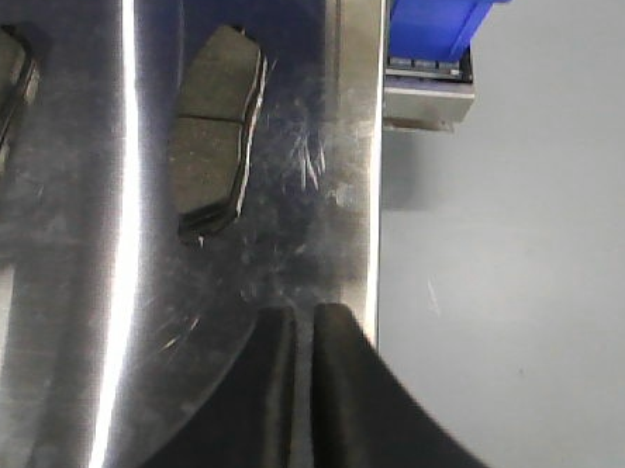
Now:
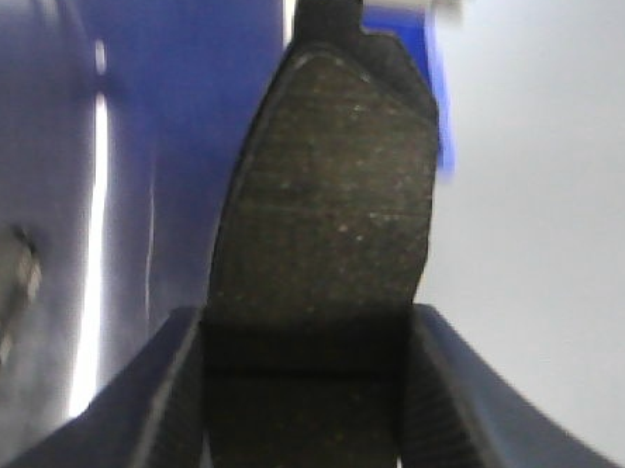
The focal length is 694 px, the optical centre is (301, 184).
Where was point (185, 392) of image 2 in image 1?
on the gripper
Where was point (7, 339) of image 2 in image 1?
[3, 148]
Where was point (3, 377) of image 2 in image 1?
[0, 188]
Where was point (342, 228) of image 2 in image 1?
moved
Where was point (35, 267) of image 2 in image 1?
[33, 70]
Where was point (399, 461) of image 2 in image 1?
on the gripper
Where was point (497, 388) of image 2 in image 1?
on the gripper
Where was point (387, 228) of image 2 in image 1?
moved
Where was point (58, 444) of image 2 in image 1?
on the gripper
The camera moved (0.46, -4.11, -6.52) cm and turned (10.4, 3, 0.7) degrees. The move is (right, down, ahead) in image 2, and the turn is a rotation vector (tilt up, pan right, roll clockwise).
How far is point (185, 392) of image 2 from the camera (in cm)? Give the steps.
Same point in image 1: it moves with the camera, so can't triangulate
Depth: about 10.1 cm
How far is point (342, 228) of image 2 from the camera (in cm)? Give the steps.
Same point in image 1: it moved, so can't triangulate
Depth: about 11.6 cm
